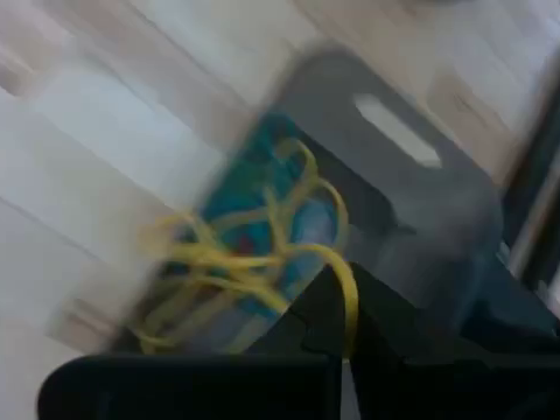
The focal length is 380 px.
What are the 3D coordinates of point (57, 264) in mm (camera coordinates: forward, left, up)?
(205, 116, -28)

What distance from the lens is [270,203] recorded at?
0.799 feet

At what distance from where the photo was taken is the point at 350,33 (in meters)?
0.27

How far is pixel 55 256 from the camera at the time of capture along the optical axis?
8.08 inches

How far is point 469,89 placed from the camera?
30.1 centimetres

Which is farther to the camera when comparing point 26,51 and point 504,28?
point 504,28

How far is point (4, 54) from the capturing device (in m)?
0.20

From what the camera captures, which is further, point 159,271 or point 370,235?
point 370,235

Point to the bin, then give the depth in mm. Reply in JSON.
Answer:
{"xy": [399, 175], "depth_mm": 276}

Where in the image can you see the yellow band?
(347, 306)

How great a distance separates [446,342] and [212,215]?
18.5 centimetres

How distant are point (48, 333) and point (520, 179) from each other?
35.1 centimetres

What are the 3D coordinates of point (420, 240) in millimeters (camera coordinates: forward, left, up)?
(279, -107, -23)

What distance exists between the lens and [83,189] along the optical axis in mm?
211

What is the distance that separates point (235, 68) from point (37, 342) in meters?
0.19

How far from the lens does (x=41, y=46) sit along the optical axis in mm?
208

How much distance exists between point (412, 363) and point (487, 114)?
0.31 metres

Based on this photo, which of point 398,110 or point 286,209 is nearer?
point 286,209

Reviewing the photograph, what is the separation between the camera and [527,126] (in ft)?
1.05
